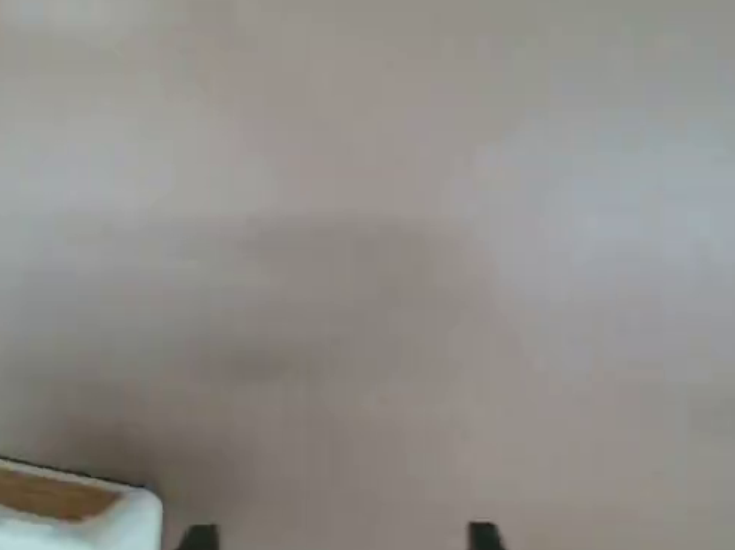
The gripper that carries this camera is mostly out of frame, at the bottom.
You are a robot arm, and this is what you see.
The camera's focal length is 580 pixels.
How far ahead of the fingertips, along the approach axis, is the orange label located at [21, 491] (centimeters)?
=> 30.7 cm
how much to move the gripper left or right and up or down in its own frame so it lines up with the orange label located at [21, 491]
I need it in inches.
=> 11.4 in left, 4.3 in down
